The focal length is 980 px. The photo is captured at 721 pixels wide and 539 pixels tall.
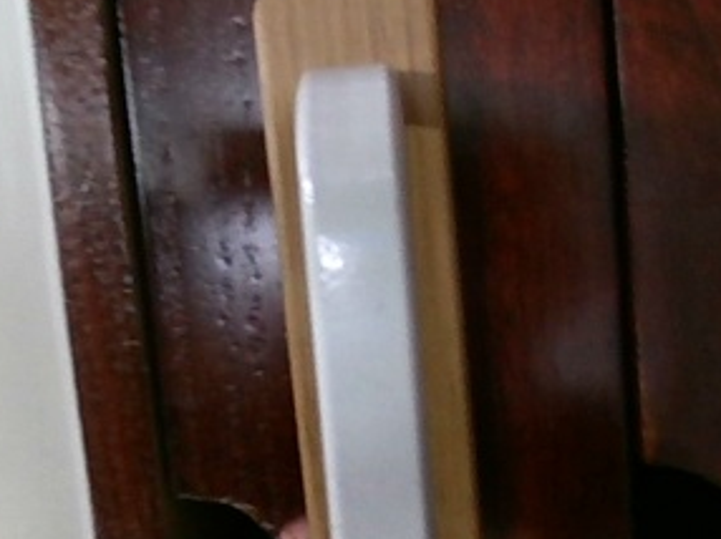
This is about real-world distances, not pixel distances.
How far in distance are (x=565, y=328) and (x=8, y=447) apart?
9.8cm

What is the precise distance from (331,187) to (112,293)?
56mm

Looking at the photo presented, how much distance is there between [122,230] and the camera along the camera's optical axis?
0.165 metres

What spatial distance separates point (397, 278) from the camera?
0.425ft

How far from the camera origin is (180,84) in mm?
162

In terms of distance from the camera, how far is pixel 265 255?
0.165m

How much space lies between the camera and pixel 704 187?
0.155 meters

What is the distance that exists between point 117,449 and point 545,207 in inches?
3.30

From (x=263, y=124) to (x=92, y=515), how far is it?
74 millimetres

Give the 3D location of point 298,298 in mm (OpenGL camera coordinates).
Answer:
(-10, -5, -156)

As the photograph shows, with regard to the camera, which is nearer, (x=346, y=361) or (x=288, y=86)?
(x=346, y=361)

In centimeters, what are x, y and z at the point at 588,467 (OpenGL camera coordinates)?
(3.9, -3.3, -16.2)

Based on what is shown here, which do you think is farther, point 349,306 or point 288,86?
point 288,86

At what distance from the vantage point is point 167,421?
169mm

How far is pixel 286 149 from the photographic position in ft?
0.516

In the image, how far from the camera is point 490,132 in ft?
0.517

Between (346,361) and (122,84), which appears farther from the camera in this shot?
(122,84)

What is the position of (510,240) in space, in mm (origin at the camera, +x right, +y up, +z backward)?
(25, 5, -159)

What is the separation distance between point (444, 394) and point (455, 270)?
2.0 centimetres

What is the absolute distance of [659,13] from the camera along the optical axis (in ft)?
0.501
